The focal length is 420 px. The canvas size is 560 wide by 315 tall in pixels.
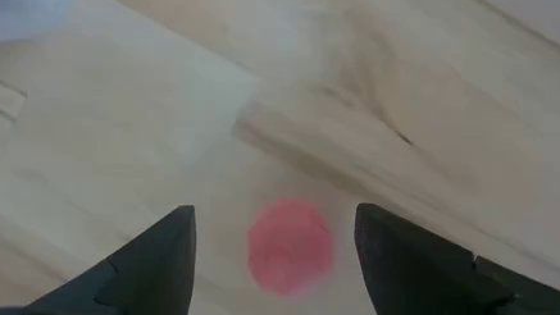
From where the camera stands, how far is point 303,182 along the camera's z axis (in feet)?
0.480

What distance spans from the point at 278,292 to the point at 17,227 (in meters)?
0.101

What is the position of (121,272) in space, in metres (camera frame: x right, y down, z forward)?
(-0.026, 0.019, 0.067)

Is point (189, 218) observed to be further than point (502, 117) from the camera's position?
No

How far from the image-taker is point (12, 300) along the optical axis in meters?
0.151

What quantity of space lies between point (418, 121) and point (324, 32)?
0.043 metres

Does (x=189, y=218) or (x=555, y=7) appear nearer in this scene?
(x=189, y=218)

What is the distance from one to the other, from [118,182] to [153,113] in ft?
0.093

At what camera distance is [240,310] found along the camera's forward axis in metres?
0.151

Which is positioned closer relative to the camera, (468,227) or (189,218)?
(189,218)

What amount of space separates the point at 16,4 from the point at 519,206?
18.9 centimetres

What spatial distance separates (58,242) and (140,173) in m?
0.042

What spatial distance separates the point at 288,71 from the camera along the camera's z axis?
0.470 ft

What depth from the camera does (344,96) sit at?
14.4 cm

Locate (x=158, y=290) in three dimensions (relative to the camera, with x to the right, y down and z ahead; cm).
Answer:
(-2.1, 2.3, 7.1)

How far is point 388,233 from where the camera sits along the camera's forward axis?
0.089 meters

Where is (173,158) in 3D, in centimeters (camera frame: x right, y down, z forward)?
(-3.8, 0.0, 14.6)

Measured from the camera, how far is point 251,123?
0.475ft

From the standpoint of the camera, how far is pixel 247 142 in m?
0.145

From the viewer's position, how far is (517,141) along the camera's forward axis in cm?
14.6

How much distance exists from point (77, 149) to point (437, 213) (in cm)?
12.9
